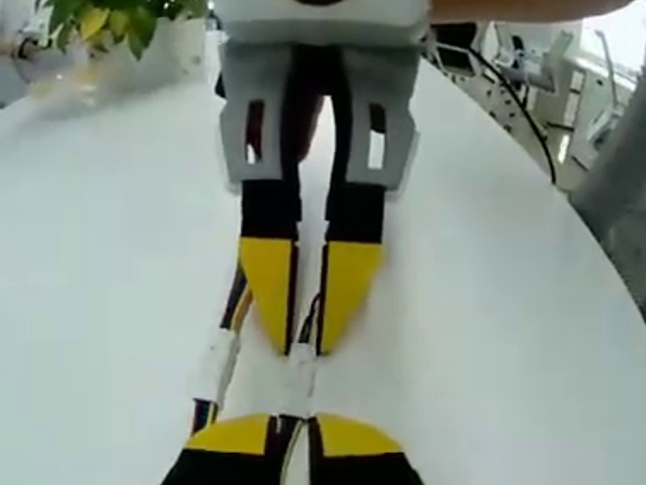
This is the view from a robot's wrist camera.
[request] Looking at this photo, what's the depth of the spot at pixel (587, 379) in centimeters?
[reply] 13.1
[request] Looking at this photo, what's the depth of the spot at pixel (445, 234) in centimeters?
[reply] 21.6
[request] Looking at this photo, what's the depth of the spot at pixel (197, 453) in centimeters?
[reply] 7.2
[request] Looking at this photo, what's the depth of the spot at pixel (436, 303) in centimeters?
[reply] 17.2
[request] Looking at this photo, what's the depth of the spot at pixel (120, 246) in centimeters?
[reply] 20.3
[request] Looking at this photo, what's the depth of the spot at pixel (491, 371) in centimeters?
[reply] 14.0
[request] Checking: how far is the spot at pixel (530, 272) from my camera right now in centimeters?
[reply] 19.1
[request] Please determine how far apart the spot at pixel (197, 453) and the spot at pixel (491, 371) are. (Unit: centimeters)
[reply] 12.5
